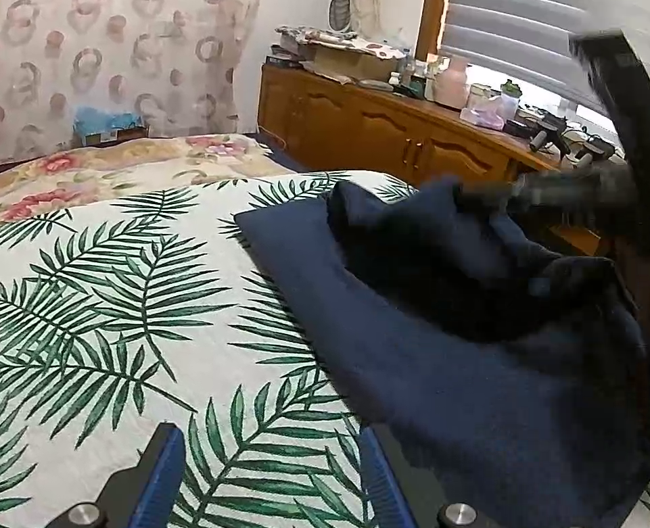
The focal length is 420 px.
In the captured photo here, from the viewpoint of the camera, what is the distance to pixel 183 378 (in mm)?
203

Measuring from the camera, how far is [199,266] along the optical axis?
0.292m

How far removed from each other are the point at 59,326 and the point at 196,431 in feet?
0.381

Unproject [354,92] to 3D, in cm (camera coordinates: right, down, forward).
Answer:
(14.0, -74.8, 171.0)

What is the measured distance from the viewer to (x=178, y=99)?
1.928 metres

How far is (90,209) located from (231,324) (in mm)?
200

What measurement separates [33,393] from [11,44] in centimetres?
196.6

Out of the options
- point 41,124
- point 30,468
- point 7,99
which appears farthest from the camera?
point 41,124

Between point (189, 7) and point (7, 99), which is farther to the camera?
point (189, 7)

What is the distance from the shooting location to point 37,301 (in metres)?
0.227

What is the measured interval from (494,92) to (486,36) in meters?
0.389

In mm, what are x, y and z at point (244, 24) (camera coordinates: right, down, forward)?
(-380, -1294, 1932)

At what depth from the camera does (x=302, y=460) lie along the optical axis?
17.6 centimetres

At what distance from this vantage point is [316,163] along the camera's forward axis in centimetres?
202.8

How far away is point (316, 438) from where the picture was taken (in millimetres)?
189

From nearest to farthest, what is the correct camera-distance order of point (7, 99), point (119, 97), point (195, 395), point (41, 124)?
point (195, 395) → point (7, 99) → point (41, 124) → point (119, 97)

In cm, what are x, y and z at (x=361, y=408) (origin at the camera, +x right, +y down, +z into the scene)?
(2.0, 7.4, 20.5)

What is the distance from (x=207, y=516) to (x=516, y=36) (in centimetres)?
199.2

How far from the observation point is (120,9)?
5.028 feet

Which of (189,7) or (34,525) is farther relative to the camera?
(189,7)

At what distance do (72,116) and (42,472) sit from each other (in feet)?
6.611

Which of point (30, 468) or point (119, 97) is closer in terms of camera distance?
point (30, 468)

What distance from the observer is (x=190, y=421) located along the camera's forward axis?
18.1cm
